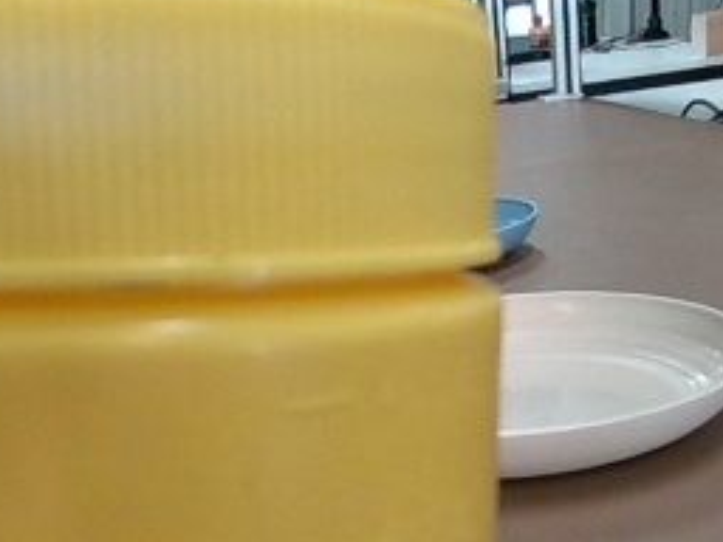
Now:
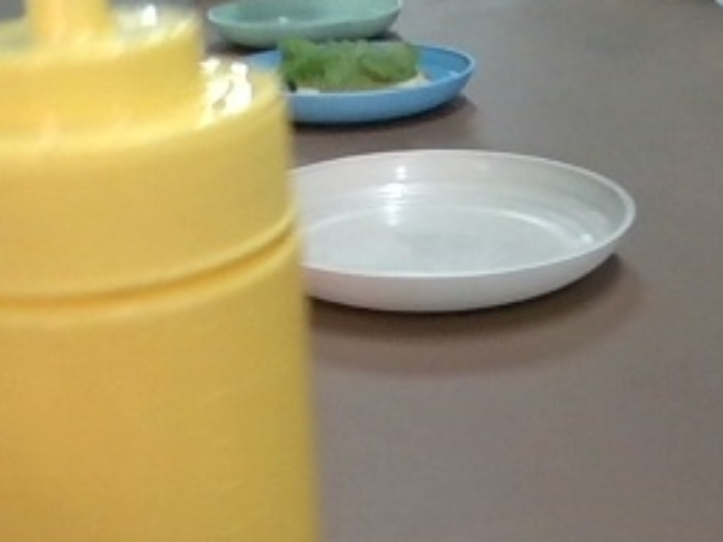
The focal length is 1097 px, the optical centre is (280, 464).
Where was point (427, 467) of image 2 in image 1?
out of view
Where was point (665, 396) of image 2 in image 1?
out of view
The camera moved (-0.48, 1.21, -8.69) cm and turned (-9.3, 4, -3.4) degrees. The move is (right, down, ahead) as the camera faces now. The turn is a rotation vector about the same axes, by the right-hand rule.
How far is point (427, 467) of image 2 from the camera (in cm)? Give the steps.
Same point in image 1: out of view, so can't triangulate
Depth ≈ 37.8 cm
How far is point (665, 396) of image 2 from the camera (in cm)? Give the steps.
Same point in image 1: out of view, so can't triangulate
Depth ≈ 41.0 cm
